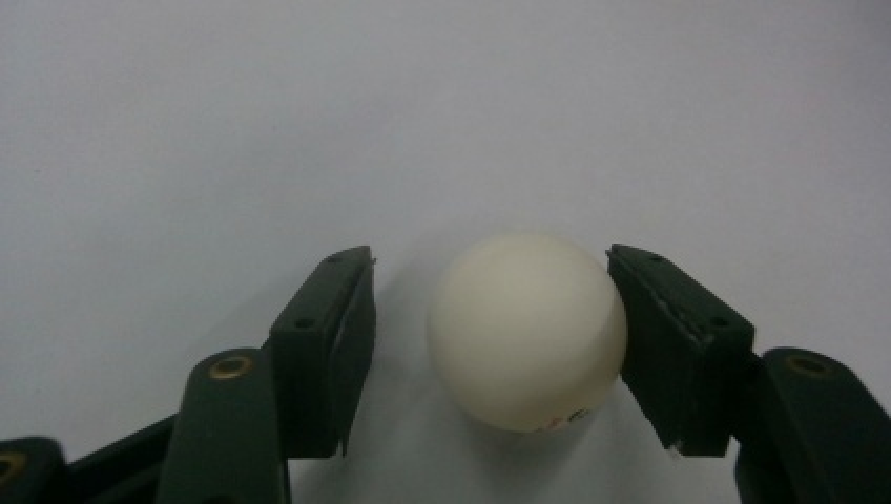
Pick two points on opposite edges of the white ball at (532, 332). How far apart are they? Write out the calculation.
Real span: about 3.3 cm
Endpoints: (429, 332), (627, 332)
Span in the image = 627 - 429 = 198 px
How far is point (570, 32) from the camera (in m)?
0.182
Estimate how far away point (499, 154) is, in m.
0.147
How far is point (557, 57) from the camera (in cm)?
17.4
